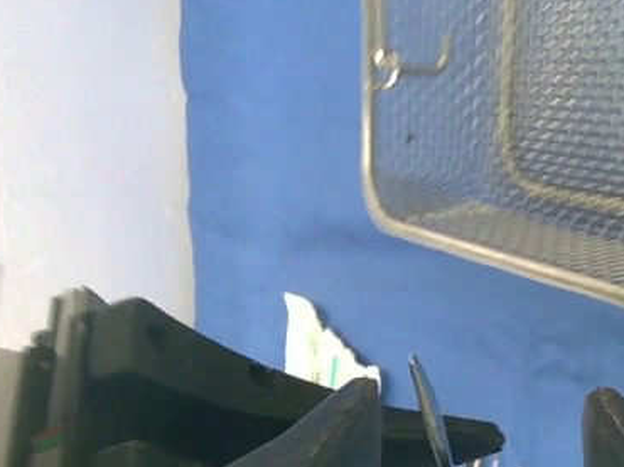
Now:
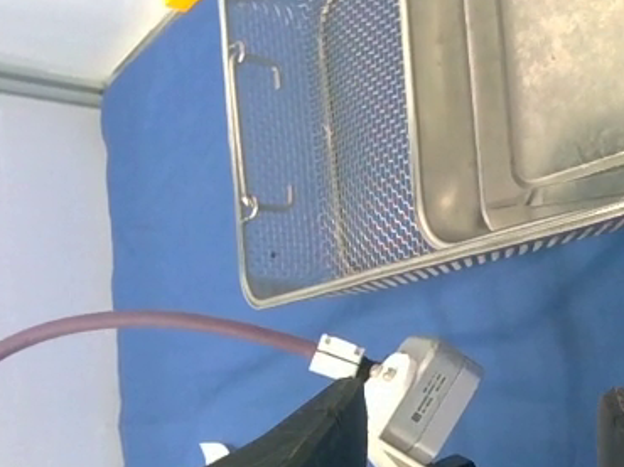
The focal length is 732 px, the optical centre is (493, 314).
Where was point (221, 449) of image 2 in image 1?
[306, 317]
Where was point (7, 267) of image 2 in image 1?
[55, 4]
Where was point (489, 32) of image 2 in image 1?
out of view
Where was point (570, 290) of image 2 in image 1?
out of view
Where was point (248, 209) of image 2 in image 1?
[384, 72]
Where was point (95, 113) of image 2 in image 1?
out of view
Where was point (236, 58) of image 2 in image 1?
out of view
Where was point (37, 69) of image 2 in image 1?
out of view
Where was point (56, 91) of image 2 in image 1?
out of view
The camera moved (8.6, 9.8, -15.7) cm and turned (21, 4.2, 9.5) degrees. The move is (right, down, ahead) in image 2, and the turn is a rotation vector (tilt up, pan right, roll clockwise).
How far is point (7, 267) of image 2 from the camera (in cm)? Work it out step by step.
In image 1: (55, 4)
Lens distortion: too large to triangulate
Depth ≈ 89.2 cm
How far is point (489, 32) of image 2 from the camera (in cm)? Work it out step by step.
In image 1: out of view, so can't triangulate
Depth ≈ 41.4 cm
